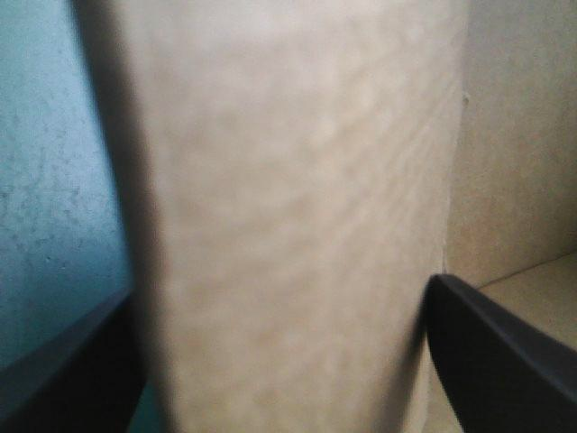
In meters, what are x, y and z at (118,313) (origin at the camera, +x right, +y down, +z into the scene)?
(-0.037, 0.026, 0.099)

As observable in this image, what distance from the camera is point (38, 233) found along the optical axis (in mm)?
261

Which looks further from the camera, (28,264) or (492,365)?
(28,264)

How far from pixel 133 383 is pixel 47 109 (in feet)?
0.745

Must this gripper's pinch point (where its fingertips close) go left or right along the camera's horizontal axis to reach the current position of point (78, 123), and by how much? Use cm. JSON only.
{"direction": "left", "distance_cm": 13.3}

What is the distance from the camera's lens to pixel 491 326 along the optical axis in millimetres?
88

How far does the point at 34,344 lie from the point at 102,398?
0.189m

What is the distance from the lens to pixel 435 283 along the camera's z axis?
0.113 metres

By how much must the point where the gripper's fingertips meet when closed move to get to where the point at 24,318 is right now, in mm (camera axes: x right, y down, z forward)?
(-144, 37, 128)

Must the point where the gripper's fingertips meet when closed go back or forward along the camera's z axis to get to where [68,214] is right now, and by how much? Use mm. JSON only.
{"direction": "forward", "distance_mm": 152}

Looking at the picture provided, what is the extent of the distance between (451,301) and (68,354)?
0.265ft

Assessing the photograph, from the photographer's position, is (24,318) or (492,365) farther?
(24,318)

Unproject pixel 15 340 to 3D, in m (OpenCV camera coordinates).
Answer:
(-0.145, 0.079, 0.243)

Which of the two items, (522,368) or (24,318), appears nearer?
(522,368)

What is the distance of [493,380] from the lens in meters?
0.087

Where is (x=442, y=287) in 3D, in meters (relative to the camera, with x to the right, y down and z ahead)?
(0.038, 0.023, 0.109)

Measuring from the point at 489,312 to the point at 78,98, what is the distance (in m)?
0.278

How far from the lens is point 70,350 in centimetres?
8.4

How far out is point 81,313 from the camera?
0.263 metres

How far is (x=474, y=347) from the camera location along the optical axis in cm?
9.4

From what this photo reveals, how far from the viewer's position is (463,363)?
0.099 metres

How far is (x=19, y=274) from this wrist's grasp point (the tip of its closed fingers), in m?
0.200

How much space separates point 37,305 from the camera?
0.828 ft
